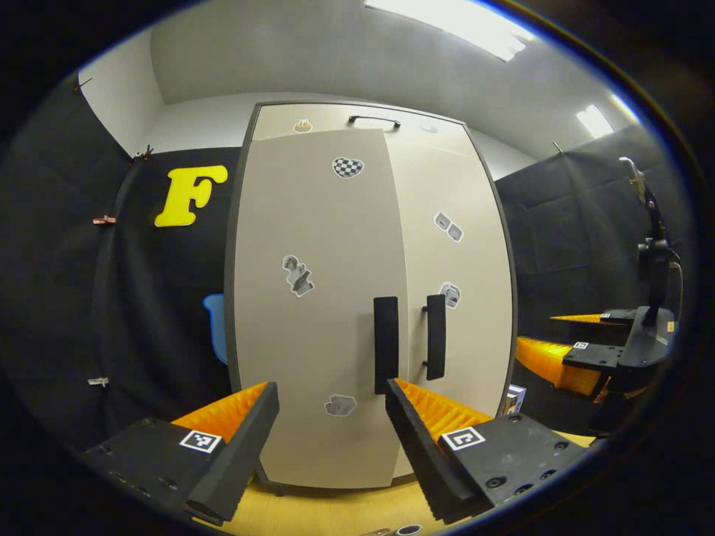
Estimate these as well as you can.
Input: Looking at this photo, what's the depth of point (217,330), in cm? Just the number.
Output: 71.8
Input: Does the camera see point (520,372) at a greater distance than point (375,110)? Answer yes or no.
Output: yes
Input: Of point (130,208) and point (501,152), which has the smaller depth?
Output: point (130,208)
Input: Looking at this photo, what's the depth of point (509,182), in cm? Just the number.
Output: 108.1
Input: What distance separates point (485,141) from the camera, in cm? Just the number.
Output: 181.8
